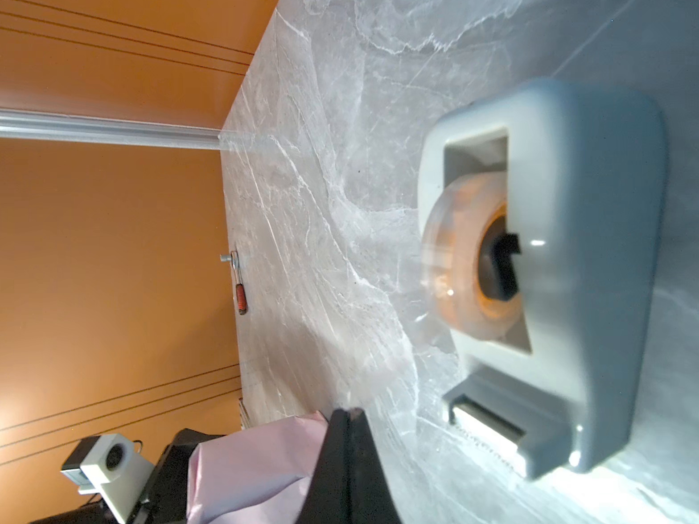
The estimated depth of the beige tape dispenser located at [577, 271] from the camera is 7.6 centimeters.
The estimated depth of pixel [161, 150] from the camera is 77.9 centimeters.
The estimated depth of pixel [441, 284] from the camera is 9.0 centimeters.
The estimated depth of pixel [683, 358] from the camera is 9.2 centimeters.
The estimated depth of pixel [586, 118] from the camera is 7.2 centimeters.
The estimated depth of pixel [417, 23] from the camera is 16.7 centimeters.
